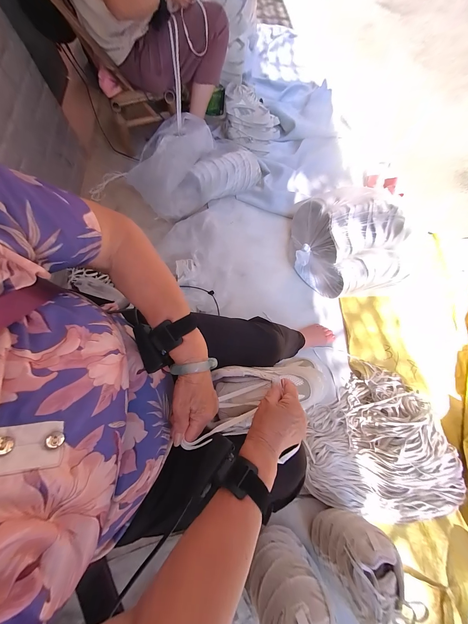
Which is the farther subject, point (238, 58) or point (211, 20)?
point (238, 58)

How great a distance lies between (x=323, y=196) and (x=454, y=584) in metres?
1.342

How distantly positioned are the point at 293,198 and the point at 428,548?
52.08 inches

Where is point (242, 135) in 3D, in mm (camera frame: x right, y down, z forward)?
(40, -877, 1100)

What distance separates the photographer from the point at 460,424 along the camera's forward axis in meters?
0.793

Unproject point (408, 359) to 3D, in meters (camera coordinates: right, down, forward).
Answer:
(0.669, 0.183, 0.851)

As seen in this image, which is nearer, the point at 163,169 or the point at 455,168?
the point at 163,169

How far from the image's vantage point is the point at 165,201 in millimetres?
946

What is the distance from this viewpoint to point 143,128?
1053 mm

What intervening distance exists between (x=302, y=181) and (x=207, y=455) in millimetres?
1214

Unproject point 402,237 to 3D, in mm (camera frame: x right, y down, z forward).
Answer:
(632, -277, 829)

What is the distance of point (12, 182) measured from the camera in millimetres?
176

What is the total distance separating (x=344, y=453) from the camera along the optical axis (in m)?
0.697

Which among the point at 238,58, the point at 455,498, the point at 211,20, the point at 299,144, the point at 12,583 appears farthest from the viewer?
the point at 299,144

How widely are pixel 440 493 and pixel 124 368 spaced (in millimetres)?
944

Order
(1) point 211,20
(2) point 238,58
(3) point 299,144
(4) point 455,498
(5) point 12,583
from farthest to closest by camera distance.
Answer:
(3) point 299,144
(2) point 238,58
(1) point 211,20
(4) point 455,498
(5) point 12,583

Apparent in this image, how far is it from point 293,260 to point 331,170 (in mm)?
595

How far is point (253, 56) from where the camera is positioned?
1.365 m

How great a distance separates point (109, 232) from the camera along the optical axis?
26.1 cm

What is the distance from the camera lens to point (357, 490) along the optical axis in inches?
26.27

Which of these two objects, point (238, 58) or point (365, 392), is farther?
point (238, 58)

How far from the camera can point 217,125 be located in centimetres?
124.8

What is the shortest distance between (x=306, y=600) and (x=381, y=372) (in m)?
0.643
